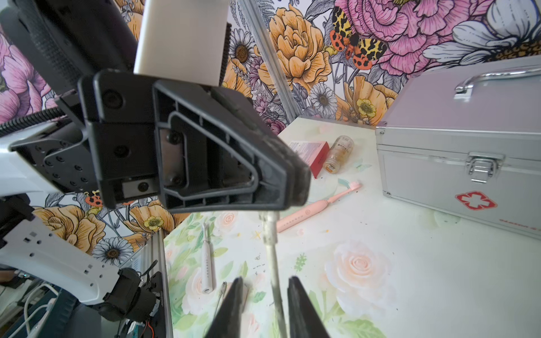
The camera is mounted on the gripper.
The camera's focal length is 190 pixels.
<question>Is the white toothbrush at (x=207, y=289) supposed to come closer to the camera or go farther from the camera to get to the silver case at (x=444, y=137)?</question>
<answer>closer</answer>
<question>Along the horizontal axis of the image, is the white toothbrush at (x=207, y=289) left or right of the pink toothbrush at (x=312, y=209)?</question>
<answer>left</answer>
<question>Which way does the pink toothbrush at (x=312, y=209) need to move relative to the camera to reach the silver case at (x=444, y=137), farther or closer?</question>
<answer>closer</answer>
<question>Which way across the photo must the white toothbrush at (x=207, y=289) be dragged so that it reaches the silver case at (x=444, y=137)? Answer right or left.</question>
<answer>right</answer>
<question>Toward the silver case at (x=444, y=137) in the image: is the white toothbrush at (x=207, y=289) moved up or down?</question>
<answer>up</answer>
